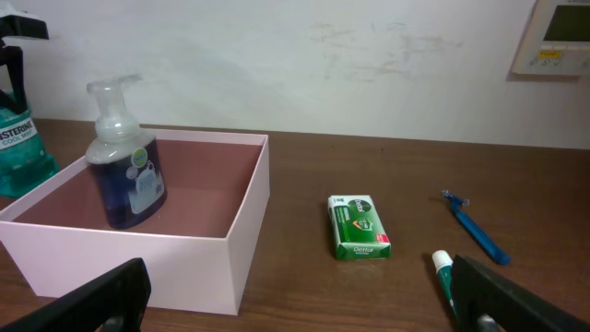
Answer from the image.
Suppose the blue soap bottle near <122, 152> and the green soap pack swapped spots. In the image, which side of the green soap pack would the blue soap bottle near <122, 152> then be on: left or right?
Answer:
Right
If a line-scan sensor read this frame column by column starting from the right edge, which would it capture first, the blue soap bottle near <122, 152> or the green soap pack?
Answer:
The green soap pack
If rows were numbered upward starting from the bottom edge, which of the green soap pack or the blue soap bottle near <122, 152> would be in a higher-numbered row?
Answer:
The blue soap bottle
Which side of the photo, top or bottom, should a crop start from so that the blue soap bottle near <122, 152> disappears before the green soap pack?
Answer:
Top
